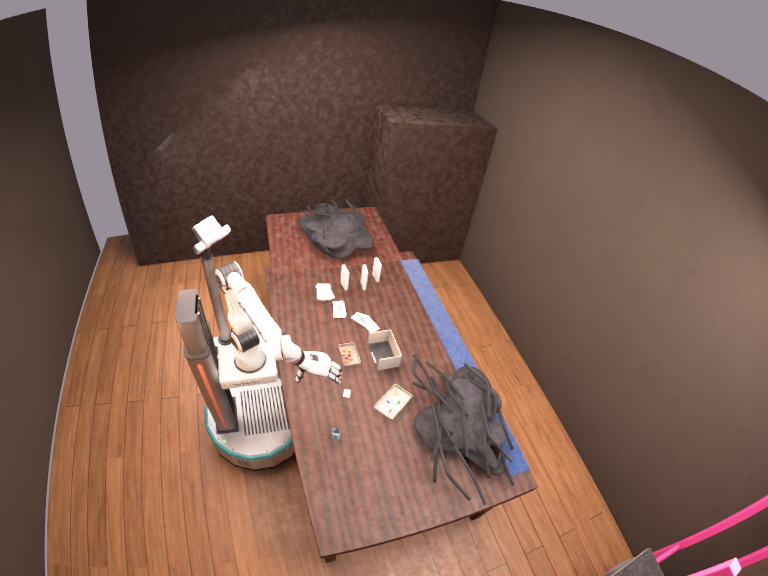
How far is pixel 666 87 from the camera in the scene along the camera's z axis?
149.3 centimetres

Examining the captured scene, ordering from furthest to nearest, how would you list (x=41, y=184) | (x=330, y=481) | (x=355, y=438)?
(x=41, y=184) > (x=355, y=438) > (x=330, y=481)

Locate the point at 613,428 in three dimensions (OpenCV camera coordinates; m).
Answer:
(1.520, 0.931, 2.168)

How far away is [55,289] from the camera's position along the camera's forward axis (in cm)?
237.9

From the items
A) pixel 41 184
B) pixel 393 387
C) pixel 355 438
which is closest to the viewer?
pixel 355 438

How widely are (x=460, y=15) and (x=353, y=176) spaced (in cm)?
173.6

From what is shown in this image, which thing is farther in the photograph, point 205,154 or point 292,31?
point 205,154

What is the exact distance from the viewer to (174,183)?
292.9 cm

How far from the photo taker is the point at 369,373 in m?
1.999

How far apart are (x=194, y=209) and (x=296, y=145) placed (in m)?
1.080

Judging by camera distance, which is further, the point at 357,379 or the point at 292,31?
the point at 292,31

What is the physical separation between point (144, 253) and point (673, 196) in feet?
13.654

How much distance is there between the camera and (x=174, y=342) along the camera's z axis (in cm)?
278.3

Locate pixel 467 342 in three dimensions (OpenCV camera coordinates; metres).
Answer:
(0.697, 0.455, 3.196)

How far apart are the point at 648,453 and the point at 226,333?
2.555 m

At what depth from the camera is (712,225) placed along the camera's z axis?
4.663 ft

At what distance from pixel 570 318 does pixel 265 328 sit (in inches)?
82.55

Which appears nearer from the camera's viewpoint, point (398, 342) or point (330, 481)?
point (330, 481)

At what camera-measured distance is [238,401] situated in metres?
2.246

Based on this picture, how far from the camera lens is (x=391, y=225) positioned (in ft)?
11.267

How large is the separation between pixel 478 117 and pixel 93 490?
418.1 centimetres

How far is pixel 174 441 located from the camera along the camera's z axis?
220.3 cm

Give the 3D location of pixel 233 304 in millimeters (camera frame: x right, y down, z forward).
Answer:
(-642, 70, 1585)
